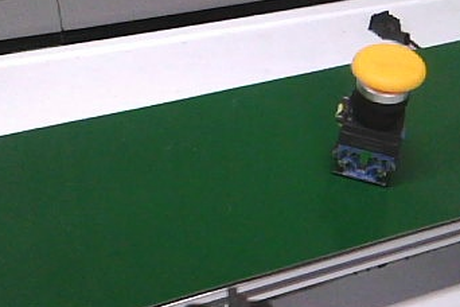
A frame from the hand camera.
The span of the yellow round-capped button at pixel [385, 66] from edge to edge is 3.7 cm.
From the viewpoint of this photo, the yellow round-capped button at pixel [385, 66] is 34.2 cm away.
